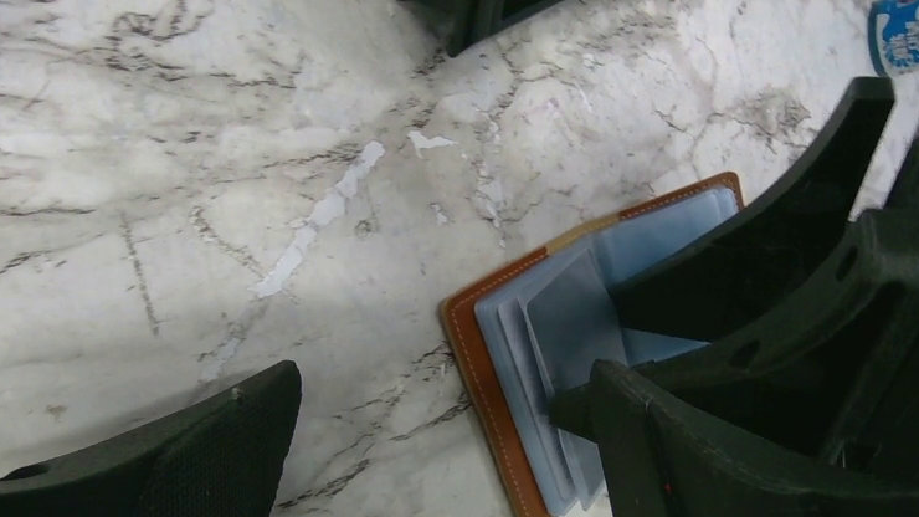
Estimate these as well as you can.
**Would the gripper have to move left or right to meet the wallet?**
right

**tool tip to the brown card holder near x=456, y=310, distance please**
approximately 4.5 cm

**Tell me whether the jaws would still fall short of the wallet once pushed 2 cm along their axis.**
yep

